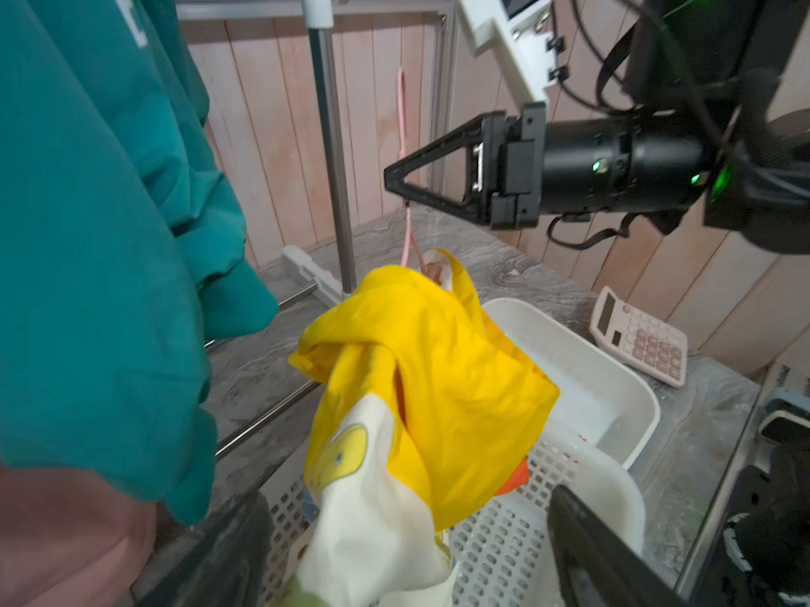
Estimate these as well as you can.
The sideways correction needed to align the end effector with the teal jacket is 9.3 cm to the left.
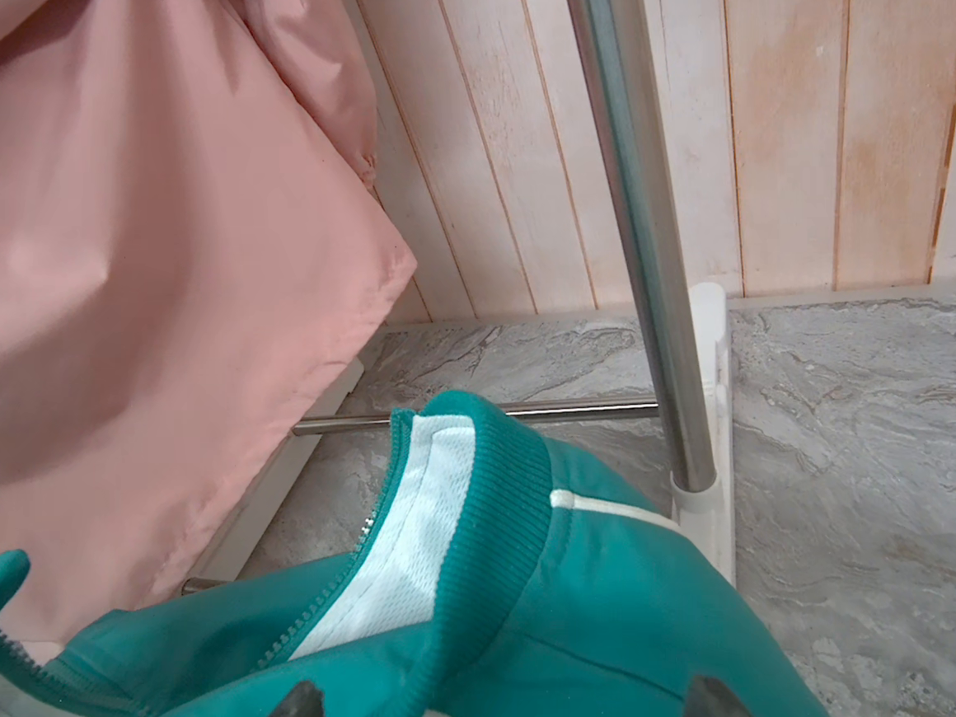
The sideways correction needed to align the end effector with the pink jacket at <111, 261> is 21.6 cm to the left.
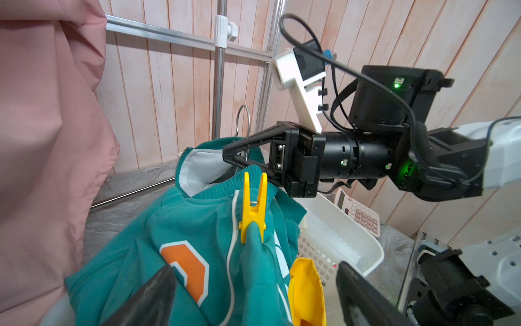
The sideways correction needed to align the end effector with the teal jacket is 6.8 cm to the left.
